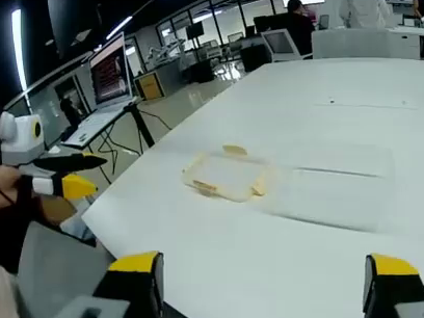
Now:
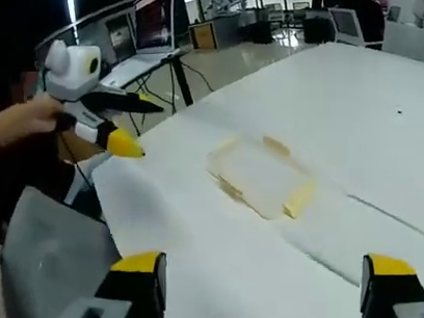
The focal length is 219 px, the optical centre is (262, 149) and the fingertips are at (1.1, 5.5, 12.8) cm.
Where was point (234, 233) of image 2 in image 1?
[216, 218]
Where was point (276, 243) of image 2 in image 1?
[252, 216]
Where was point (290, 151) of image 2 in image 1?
[246, 150]
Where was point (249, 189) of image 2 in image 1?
[221, 185]
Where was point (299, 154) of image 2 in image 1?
[256, 151]
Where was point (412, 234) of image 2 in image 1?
[369, 181]
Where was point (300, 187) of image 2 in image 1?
[262, 174]
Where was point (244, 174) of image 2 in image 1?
[214, 176]
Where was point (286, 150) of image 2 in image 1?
[243, 150]
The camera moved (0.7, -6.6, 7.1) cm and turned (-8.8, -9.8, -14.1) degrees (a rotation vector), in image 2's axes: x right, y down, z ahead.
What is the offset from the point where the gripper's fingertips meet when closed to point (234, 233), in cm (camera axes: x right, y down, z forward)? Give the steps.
In image 1: (216, 218)
Lens distortion: small
Corrected for the turn = (216, 218) rotated by (8.8, 9.8, 14.1) degrees = (244, 174)
Disparity in y = 174 - 233 = -59 px
Pixels from centre = 174 - 149 = 25 px
Depth = (focal length * move down - pixels from centre * move ahead) / disparity = (219 * (-6.6) - 25 * 7.1) / (-59) = (-1445.4 - 177.5) / (-59) = -1622.9 / (-59) = 27.5 cm
Right of the camera ~ -3.7 cm
Down from the camera ~ 11.2 cm
Offset = (right, down, depth) - fingertips = (-3.7, 11.2, 27.5) - (1.1, 5.5, 12.8) = (-4.8, 5.7, 14.7) cm
Between the fingers? no
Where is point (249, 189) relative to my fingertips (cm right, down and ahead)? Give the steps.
In image 1: (221, 185)
Lens distortion: small
Corrected for the turn = (221, 185) rotated by (8.8, 9.8, 14.1) degrees = (256, 145)
Disparity in y = 145 - 189 = -44 px
Pixels from centre = 145 - 149 = -4 px
Depth = (focal length * move down - pixels from centre * move ahead) / disparity = (219 * (-6.6) - (-4) * 7.1) / (-44) = (-1445.4 - (-28.4)) / (-44) = -1417 / (-44) = 32.2 cm
Right of the camera ~ -1.8 cm
Down from the camera ~ 6.0 cm
Offset = (right, down, depth) - fingertips = (-1.8, 6.0, 32.2) - (1.1, 5.5, 12.8) = (-2.9, 0.5, 19.4) cm
Between the fingers? no
